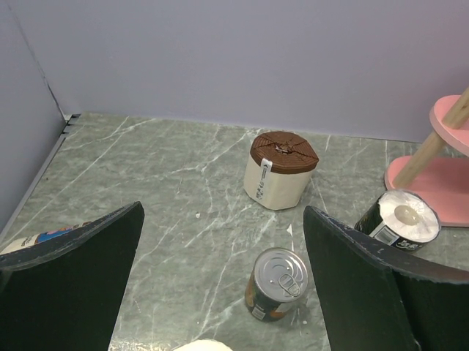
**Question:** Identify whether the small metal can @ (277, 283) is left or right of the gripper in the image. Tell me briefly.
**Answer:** right

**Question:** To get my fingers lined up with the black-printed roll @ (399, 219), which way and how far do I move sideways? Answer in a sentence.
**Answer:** That's 27.0 cm to the right.

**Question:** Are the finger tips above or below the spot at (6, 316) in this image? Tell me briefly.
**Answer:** In the image, the finger tips are above the spot at (6, 316).

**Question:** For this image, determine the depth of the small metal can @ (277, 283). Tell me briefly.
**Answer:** 37.0 cm.

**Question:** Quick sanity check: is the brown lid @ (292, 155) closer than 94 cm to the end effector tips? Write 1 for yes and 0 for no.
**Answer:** 1

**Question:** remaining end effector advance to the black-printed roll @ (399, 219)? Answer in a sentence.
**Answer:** It's 15.9 cm.

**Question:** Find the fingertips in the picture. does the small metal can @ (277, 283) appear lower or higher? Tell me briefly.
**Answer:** The small metal can @ (277, 283) is lower in the picture.

